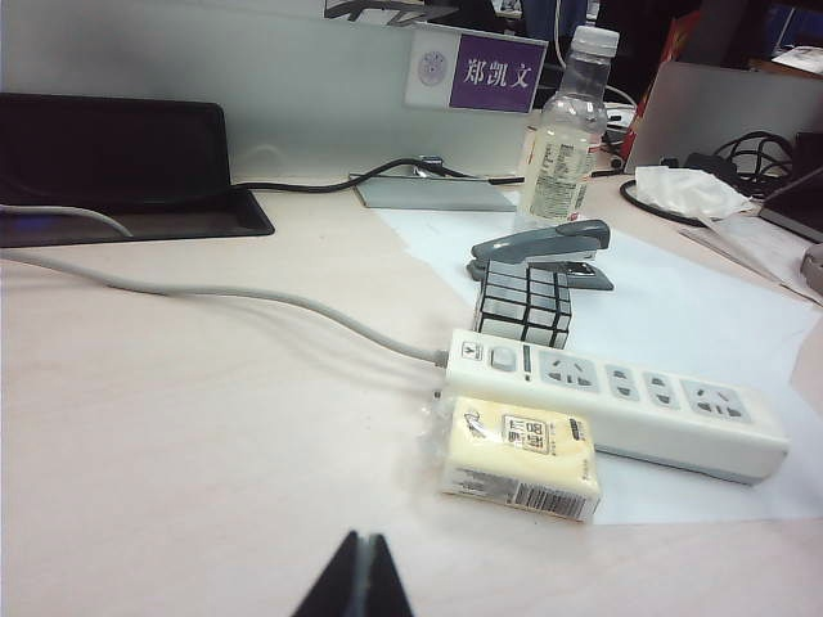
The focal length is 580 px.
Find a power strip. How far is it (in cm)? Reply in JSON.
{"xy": [715, 429], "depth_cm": 32.5}
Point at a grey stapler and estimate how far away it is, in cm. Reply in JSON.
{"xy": [558, 250], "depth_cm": 51.2}
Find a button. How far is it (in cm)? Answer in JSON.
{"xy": [504, 360], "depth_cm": 34.9}
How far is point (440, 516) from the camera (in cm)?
28.6
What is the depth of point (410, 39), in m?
0.640
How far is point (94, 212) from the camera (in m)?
0.475
